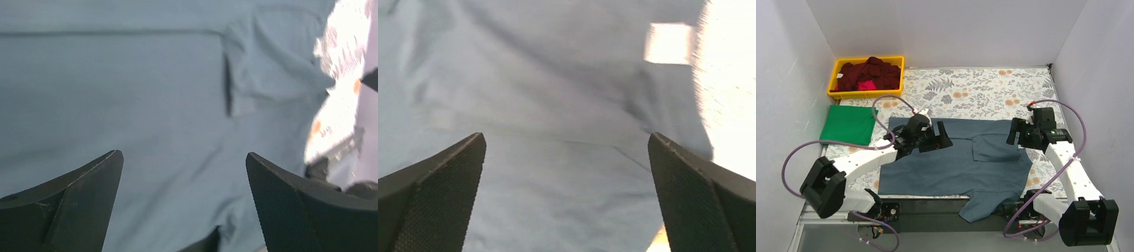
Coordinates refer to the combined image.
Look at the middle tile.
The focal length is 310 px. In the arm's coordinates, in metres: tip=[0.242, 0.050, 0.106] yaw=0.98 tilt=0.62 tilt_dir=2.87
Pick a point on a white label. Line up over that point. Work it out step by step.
White label: at (668, 43)
Spot straight below the gripper: (595, 89)
Error right in the image ≈ 0.052 m
Error up in the image ≈ 0.037 m
Image right, in the arm's axes = (cos(yaw), sin(yaw)) = (cos(0.98), sin(0.98)) = (0.557, 0.830)
Image up, in the arm's axes = (-sin(yaw), cos(yaw)) = (-0.830, 0.557)
Move = error right · image right + error up · image up = 0.052 · (0.557, 0.830) + 0.037 · (-0.830, 0.557) = (-0.002, 0.064) m
Target = tip + move = (0.242, 0.050) + (-0.002, 0.064) = (0.240, 0.114) m
Distance to move = √((-0.002)² + 0.064²) = 0.064 m
Lined up before the move (within 0.02 m)? 0.064 ≥ 0.02, so no
